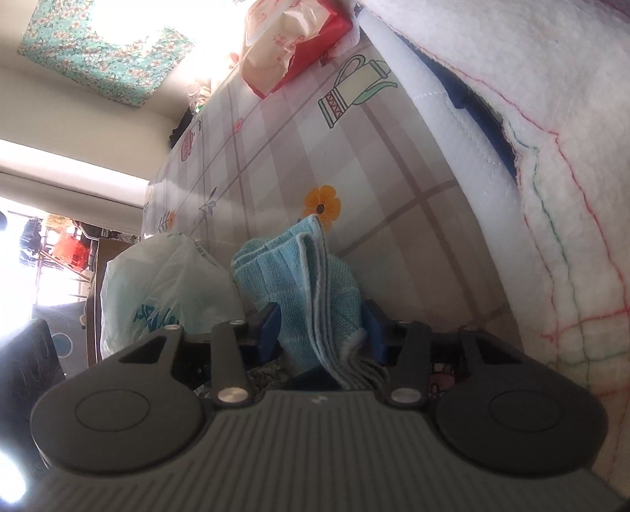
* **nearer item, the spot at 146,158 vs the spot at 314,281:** spot at 314,281
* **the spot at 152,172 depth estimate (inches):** 59.6
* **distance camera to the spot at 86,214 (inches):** 53.7
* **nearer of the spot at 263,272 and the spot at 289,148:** spot at 263,272
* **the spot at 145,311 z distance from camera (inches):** 8.3
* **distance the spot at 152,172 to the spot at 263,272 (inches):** 67.2
